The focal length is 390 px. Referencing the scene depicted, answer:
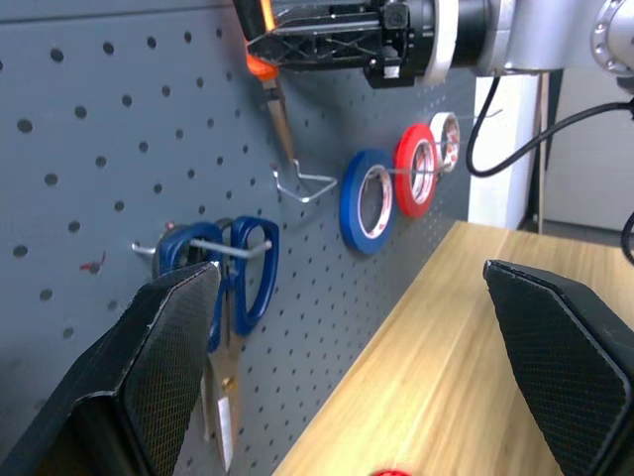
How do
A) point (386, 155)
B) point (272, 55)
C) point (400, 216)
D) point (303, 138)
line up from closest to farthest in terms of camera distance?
point (272, 55)
point (303, 138)
point (386, 155)
point (400, 216)

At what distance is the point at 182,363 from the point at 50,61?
0.168m

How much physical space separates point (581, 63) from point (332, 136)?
0.617ft

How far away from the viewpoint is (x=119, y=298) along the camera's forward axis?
0.220 metres

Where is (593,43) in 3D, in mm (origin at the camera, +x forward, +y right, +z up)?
(222, 159, 113)

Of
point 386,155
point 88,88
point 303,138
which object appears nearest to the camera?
point 88,88

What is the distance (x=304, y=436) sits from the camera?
1.299 feet

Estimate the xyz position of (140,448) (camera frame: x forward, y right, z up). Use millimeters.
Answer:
(62, -28, -34)

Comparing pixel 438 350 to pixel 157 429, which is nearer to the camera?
pixel 157 429

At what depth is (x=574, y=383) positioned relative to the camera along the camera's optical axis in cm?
6.9

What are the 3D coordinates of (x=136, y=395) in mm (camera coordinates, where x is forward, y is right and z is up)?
(62, -29, -25)

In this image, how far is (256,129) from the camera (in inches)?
11.09

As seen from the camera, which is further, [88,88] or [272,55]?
[272,55]

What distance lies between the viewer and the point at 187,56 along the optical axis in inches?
8.98

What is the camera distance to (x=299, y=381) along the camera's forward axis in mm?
416

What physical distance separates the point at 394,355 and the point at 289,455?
0.548ft

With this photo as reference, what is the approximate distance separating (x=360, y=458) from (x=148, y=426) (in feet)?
1.188

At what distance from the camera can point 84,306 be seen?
20.6cm

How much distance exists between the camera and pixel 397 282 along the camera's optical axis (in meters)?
0.578

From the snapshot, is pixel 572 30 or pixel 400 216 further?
pixel 400 216

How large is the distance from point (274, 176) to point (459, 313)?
1.130 feet

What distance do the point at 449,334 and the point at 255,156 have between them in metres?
0.348

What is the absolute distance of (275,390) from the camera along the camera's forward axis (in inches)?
15.05
